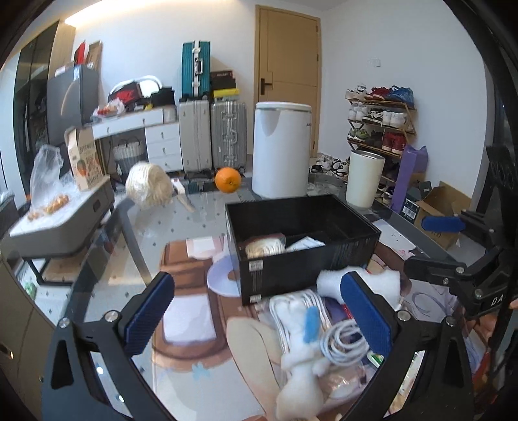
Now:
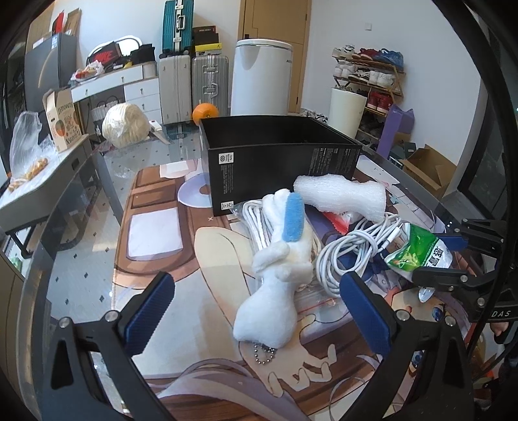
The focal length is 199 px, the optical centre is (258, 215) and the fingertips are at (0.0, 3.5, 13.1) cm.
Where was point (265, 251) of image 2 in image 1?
[292, 357]
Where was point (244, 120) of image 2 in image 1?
[268, 205]
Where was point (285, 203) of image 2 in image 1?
[306, 316]
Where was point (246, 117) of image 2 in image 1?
[270, 202]
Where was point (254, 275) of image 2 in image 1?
[281, 366]
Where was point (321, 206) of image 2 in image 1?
[341, 300]
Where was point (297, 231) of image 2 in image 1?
[316, 334]
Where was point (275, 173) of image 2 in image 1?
[299, 270]
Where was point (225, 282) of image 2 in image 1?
[256, 371]
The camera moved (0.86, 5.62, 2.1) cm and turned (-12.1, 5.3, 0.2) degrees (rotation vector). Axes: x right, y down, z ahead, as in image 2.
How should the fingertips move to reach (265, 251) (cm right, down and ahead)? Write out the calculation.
Same point in image 1: (292, 357)
Lens distortion: too large to triangulate
Depth by eye ~ 12.0 cm
Right of the camera = (x - centre x) * depth / focal length = (265 - 258) * 12.0 / 199 = 0.4 cm
Down from the camera = (y - centre y) * depth / focal length = (251 - 215) * 12.0 / 199 = 2.2 cm
Offset = (right, down, depth) - fingertips = (0.4, 2.2, 12.0) - (0.0, 3.5, 13.1) = (0.4, -1.3, -1.1) cm
Between the fingers? maybe
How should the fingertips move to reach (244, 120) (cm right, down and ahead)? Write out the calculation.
Same point in image 1: (268, 205)
Lens distortion: too large to triangulate
Depth by eye ~ 25.5 cm
Right of the camera ~ -1.9 cm
Down from the camera ~ -13.2 cm
Offset = (right, down, depth) - fingertips = (-1.9, -13.2, 25.5) - (0.0, 3.5, 13.1) = (-1.9, -16.7, 12.4) cm
Between the fingers? no
